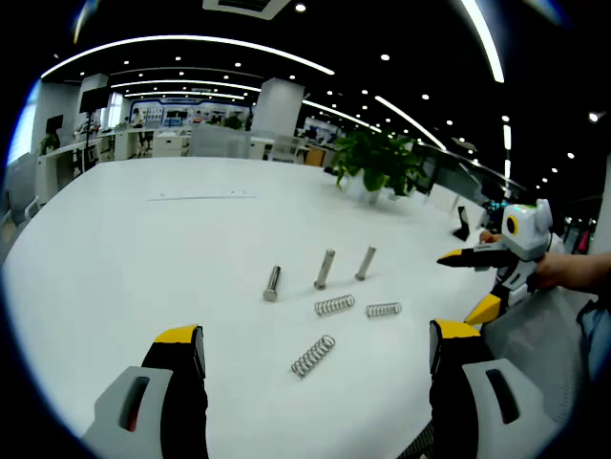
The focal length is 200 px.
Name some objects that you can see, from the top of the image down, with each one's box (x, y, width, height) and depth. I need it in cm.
- white pillar: [251, 78, 54, 59], 457.2 cm
- green potted plant: [223, 115, 20, 15], 261.2 cm
- green potted plant: [332, 130, 95, 74], 63.8 cm
- white cabinet: [152, 135, 31, 23], 182.7 cm
- office chair: [269, 136, 33, 28], 309.0 cm
- metal bolt: [355, 247, 21, 34], 31.2 cm
- metal bolt: [314, 250, 21, 40], 27.0 cm
- metal bolt: [263, 266, 18, 35], 22.4 cm
- metal spring: [314, 294, 41, 22], 23.8 cm
- metal spring: [366, 302, 36, 15], 24.7 cm
- metal spring: [291, 335, 44, 43], 19.4 cm

